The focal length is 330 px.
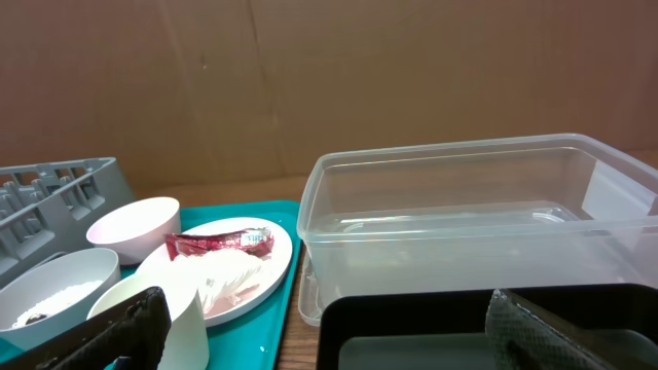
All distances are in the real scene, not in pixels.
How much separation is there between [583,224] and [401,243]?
0.14 metres

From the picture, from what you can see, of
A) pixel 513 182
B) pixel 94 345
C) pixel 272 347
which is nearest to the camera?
pixel 94 345

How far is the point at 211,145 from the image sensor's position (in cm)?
63.7

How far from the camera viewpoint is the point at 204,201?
1.971ft

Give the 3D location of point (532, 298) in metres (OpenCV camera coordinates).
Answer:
(0.163, 0.091, 0.262)

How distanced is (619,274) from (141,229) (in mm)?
581

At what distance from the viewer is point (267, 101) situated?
58.6 cm

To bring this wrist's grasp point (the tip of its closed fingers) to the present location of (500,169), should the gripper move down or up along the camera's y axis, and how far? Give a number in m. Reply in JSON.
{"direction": "up", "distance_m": 0.053}

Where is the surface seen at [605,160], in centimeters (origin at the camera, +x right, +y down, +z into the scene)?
(29.0, -2.4, 34.4)

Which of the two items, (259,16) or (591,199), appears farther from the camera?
(259,16)

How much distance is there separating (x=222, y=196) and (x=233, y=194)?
0.80 inches

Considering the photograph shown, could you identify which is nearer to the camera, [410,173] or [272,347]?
[272,347]

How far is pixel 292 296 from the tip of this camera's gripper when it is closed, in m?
0.27

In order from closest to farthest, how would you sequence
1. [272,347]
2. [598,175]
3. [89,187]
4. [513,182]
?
1. [272,347]
2. [598,175]
3. [513,182]
4. [89,187]

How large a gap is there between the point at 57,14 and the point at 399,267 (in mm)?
678

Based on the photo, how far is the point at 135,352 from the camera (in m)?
0.08

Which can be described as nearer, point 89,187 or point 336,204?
point 336,204

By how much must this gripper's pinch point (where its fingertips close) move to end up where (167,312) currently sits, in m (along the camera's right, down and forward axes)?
(-0.045, 0.002, 0.000)

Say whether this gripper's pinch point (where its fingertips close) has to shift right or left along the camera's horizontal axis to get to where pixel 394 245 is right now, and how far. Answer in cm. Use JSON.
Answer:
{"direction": "right", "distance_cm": 5.9}

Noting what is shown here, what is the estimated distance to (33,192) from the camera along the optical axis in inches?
23.78

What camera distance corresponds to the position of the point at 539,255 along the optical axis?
0.29 m

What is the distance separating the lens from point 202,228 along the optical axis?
46.4cm

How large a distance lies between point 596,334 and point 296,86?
1.628 ft

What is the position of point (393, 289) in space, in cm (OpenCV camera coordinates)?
(6.4, 10.1, 31.9)

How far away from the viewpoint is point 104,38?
0.56 m

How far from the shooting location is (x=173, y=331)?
9.32 inches

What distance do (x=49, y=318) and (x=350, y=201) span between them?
33.4 cm
